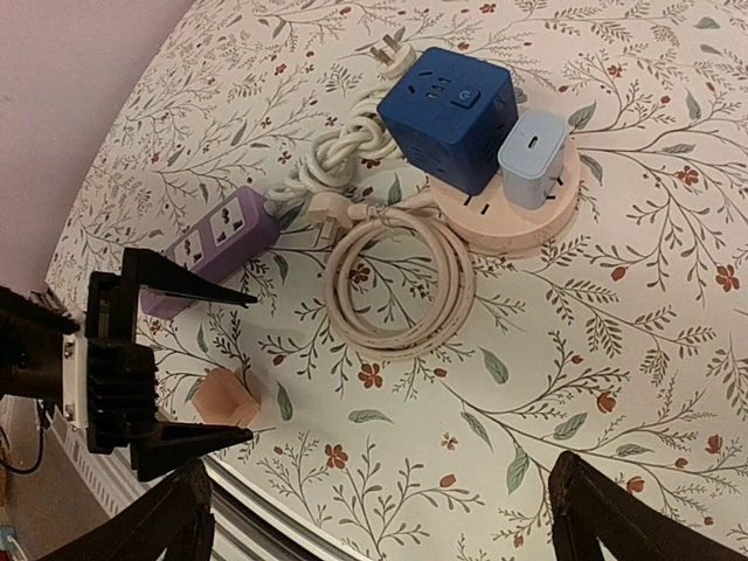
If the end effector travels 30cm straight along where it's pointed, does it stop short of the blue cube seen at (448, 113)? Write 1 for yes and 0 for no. 0
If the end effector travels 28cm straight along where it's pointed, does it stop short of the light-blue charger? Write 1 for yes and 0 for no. 0
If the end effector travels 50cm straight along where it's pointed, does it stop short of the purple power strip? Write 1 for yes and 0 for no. 0
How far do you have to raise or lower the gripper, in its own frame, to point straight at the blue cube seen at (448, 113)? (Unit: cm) up by 8.4cm
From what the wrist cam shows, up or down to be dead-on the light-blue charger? up
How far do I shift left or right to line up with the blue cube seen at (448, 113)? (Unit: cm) right by 3.8cm
